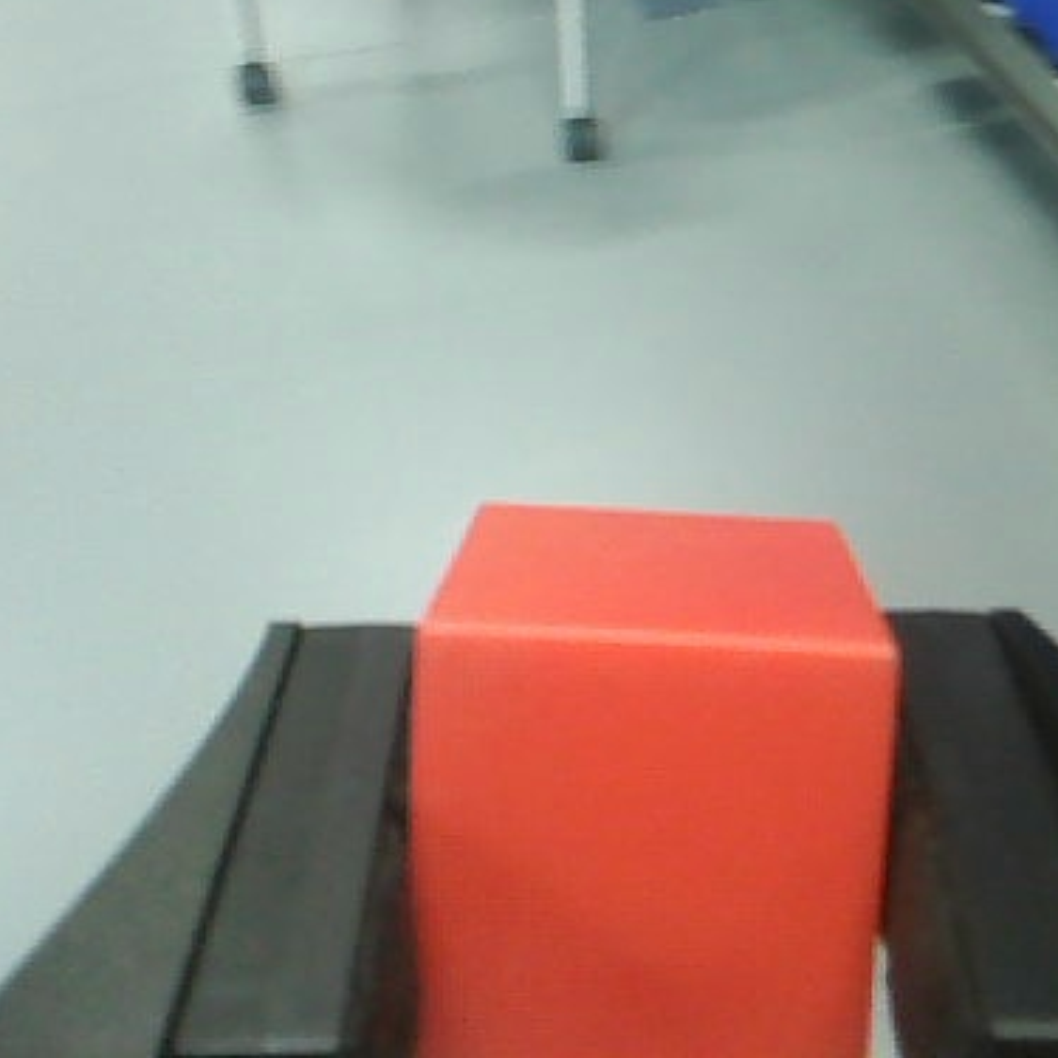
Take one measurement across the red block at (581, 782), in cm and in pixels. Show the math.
Physical span ≈ 3.5 cm
Edges: (413, 782), (887, 782)
Apparent span = 887 − 413 = 474 px
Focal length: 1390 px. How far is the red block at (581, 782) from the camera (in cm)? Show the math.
Depth = focal length × physical span ÷ apparent span = 1390 × 3.5 ÷ 474 = 10.3 cm
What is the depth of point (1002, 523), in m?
1.29
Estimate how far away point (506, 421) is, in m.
1.41
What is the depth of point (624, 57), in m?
1.82
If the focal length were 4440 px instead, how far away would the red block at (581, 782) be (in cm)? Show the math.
Depth = focal length × physical span ÷ apparent span = 4440 × 3.5 ÷ 474 = 32.8 cm
